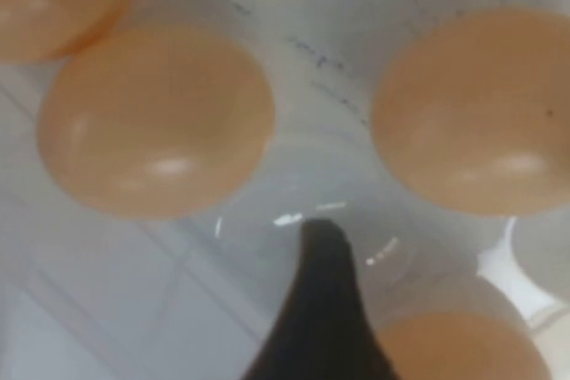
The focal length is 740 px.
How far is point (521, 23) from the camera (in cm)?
15.1
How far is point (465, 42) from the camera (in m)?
0.153
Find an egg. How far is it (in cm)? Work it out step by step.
Pixel: (463, 369)
Edge pixels: (391, 362), (544, 362)
Size in the image = 544 - 391 = 153 px
True size: about 3.8 cm
Depth = focal length * true size / size in the image = 740 * 3.8 / 153 = 18.4 cm
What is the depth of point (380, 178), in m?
0.193
